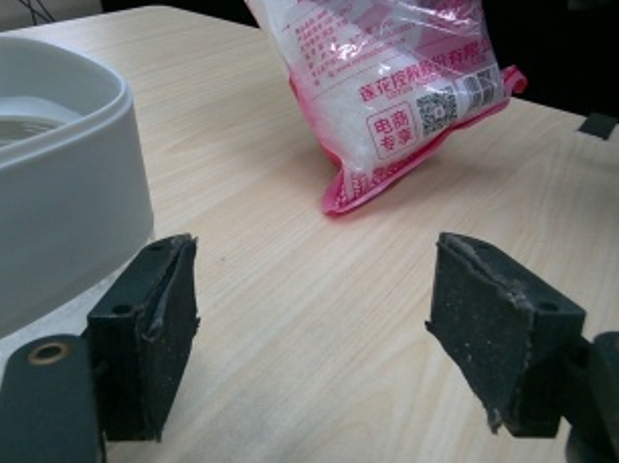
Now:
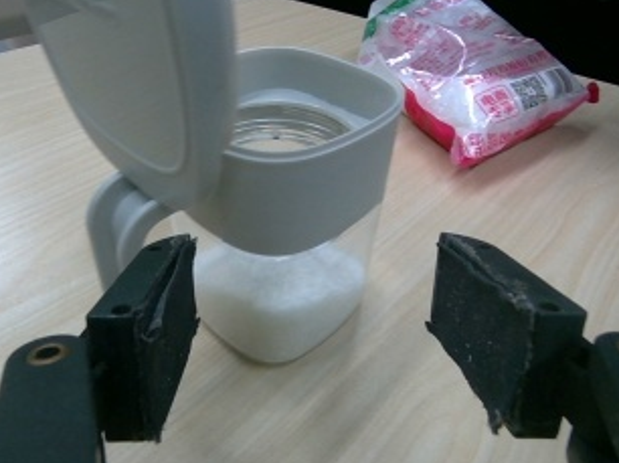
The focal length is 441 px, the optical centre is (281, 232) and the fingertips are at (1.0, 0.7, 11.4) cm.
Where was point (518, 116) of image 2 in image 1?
[415, 145]
